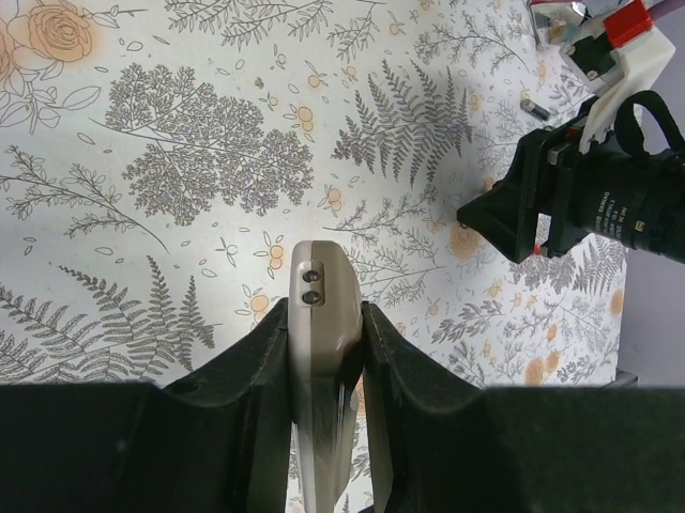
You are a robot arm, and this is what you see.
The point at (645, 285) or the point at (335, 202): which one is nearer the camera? the point at (335, 202)
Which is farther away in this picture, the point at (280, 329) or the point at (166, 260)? the point at (166, 260)
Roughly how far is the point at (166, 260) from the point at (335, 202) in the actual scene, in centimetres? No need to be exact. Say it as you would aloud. thirteen centimetres
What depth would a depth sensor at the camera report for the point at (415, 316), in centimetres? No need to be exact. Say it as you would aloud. thirty-seven centimetres
